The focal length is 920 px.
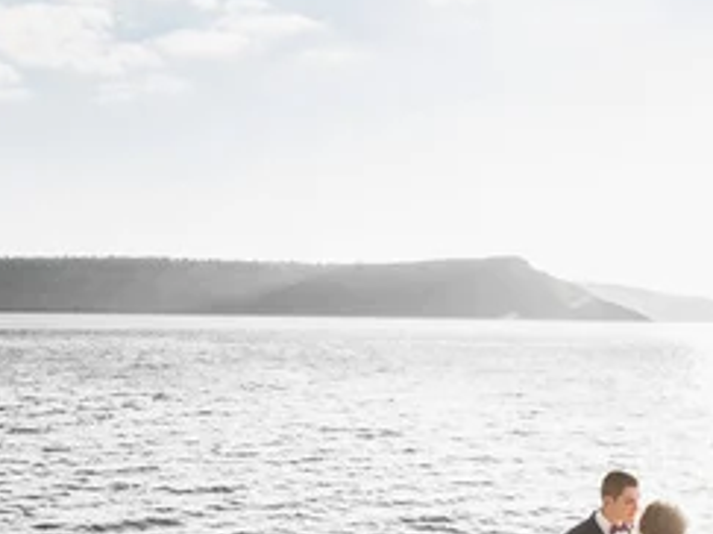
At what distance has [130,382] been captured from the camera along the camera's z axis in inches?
2963

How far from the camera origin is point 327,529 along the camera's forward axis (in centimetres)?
2500

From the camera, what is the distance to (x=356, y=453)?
3909 cm

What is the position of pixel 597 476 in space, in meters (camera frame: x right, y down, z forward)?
(9.48, 8.32, 35.03)

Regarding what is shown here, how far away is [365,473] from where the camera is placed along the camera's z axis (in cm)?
3413

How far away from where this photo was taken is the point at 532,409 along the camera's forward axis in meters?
60.6

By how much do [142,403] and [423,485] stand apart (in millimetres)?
31302

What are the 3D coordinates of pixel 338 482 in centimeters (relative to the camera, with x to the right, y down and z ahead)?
(-62, 780, 3226)

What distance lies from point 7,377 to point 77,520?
57.1 metres

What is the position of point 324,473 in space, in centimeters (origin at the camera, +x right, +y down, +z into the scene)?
(-120, 786, 3392)

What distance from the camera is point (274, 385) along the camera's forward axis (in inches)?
2930

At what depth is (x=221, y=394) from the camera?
65563 millimetres

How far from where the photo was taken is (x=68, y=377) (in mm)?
79209

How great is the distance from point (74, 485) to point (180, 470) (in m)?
4.28

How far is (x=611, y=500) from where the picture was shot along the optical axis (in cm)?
915
